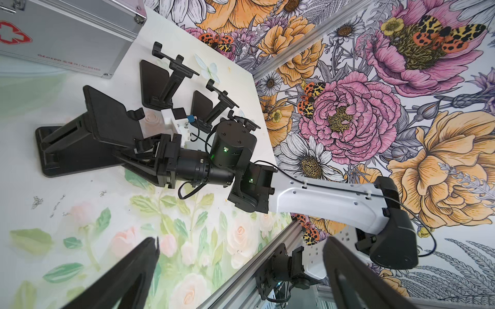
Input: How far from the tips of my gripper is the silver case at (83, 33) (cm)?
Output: 34.2 centimeters.
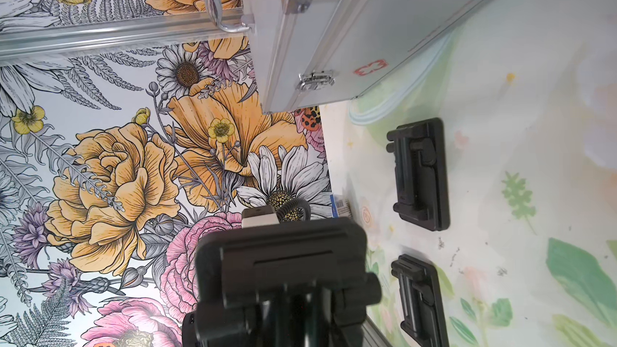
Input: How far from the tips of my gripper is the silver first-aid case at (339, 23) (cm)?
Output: 17.7 centimeters.
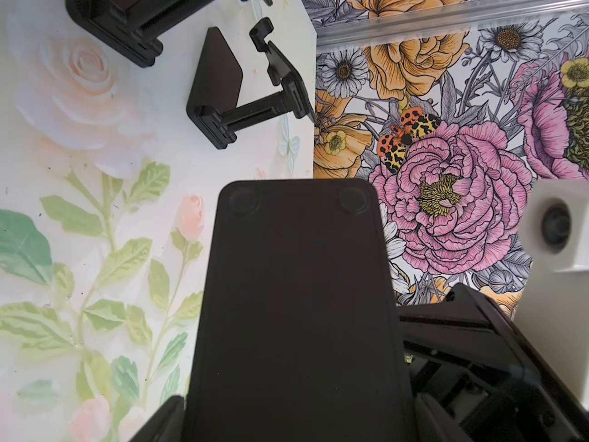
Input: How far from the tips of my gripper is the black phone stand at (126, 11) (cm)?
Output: 27.5 centimeters.
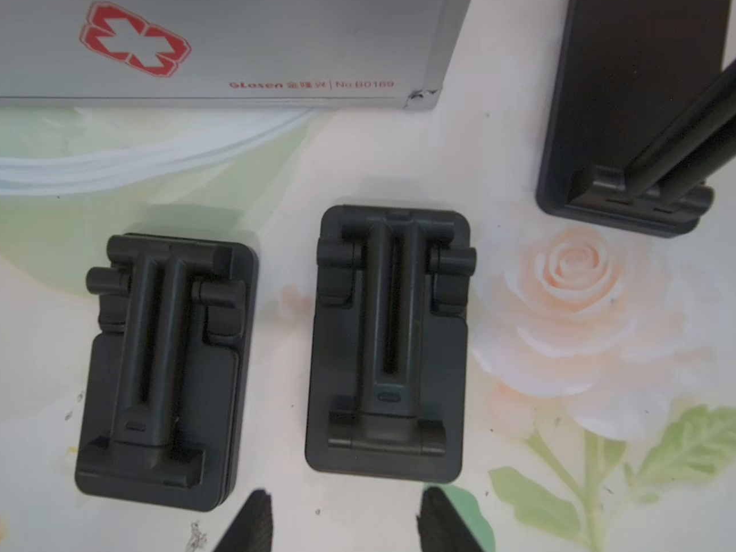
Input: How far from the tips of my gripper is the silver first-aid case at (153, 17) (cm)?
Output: 15.4 centimeters.
